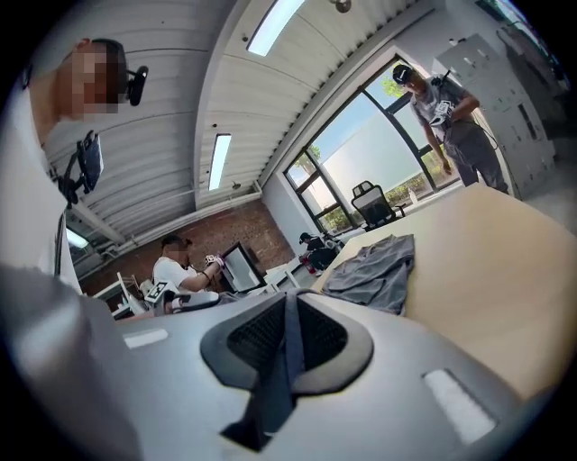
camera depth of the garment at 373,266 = 0.50 m
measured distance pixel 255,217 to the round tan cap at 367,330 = round tan cap not found
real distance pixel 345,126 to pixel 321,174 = 1.08 m
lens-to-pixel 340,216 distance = 2.97 m
